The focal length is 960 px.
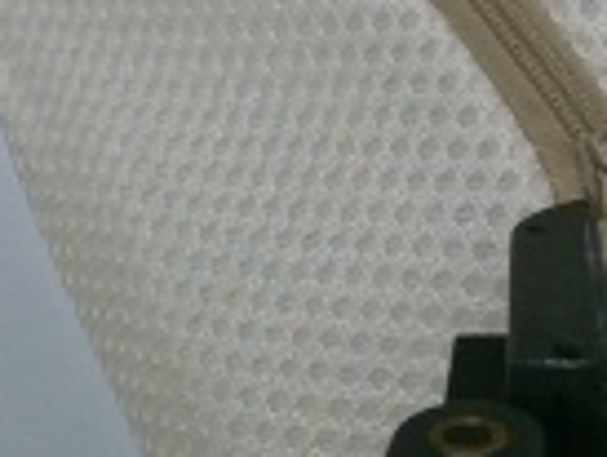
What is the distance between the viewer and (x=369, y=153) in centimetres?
11.4

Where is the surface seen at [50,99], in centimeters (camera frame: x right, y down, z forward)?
(-3.4, -1.8, 14.9)

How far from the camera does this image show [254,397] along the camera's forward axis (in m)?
0.12

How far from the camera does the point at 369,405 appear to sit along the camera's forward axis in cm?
10.9

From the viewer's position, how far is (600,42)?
108mm

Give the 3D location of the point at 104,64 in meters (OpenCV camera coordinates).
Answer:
(-0.026, -0.023, 0.145)

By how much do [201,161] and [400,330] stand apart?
1.49 inches

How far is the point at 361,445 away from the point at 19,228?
0.302 feet

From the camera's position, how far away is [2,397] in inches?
6.70

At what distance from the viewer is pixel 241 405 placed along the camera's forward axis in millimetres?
118

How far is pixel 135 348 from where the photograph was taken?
0.13m

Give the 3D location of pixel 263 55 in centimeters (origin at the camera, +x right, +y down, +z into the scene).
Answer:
(-0.4, -2.2, 12.7)

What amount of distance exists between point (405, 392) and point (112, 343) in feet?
0.14

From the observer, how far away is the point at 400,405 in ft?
0.35

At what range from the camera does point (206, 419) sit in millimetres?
121

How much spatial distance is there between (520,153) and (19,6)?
88 mm
